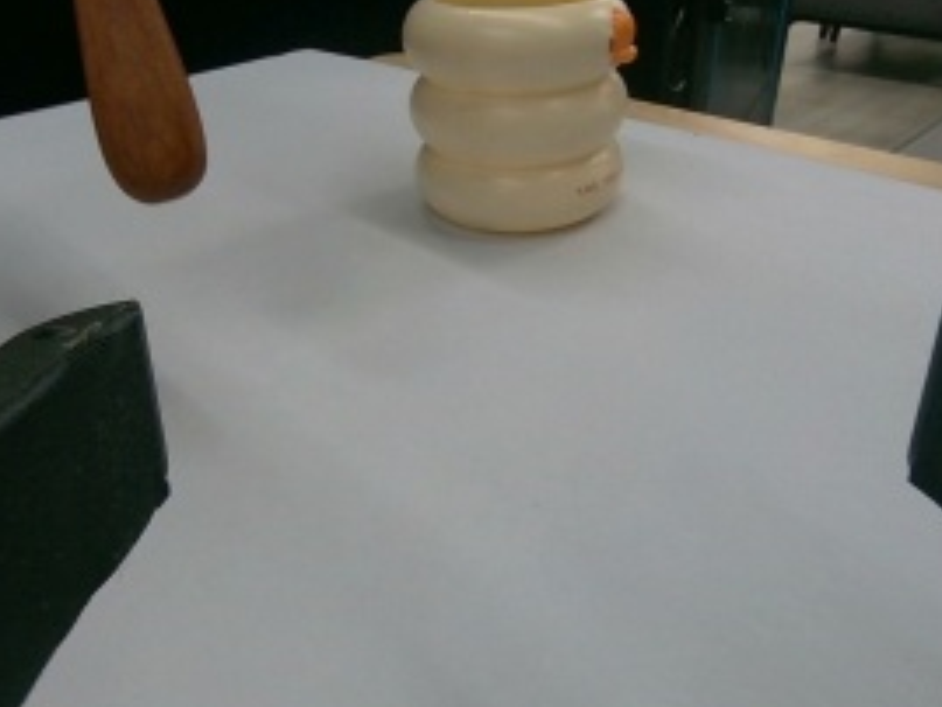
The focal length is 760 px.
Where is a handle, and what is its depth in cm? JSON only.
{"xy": [145, 117], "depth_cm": 21.2}
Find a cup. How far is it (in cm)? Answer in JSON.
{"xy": [516, 43], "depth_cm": 30.7}
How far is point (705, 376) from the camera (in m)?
0.263
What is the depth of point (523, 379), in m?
0.265
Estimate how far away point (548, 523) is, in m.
0.210
